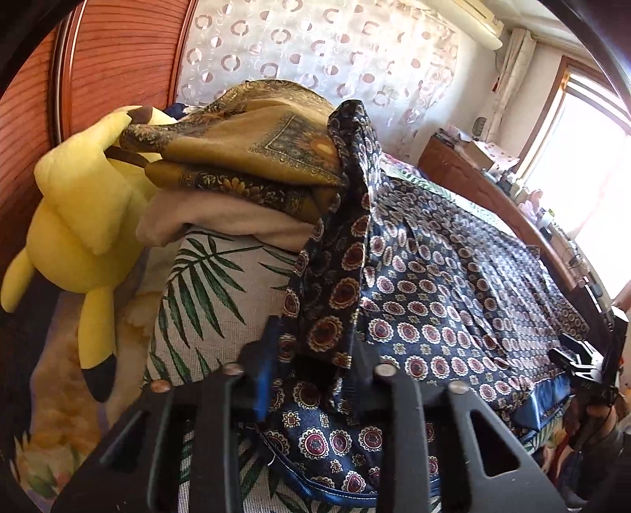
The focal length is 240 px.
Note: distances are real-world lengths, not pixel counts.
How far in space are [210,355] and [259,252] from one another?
0.242 ft

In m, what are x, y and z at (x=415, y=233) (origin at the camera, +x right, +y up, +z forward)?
(0.105, 0.033, 0.223)

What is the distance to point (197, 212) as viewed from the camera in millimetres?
145

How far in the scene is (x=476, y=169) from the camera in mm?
1372

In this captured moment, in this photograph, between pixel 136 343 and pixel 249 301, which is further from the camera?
pixel 136 343

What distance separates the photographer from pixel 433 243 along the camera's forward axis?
0.223m

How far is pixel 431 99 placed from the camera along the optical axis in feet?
4.944

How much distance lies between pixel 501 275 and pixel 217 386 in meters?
0.341

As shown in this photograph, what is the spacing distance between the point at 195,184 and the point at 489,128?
2.342 metres

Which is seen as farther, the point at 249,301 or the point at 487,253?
the point at 487,253

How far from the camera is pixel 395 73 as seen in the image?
1374 millimetres

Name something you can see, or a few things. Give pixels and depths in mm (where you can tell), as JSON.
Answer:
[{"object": "dark navy silk cloth", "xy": [434, 296], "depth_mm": 174}, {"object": "leaf-print bedspread", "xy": [213, 284], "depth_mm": 128}, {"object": "yellow plush toy", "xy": [75, 221]}]

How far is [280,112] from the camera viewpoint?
0.196 metres

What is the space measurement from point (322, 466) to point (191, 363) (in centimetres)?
7.3

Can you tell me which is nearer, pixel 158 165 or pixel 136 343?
pixel 158 165

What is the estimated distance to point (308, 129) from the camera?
0.613 ft

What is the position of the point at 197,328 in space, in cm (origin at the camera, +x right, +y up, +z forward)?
(-5.5, -3.0, 10.9)

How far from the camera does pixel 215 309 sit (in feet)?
0.391
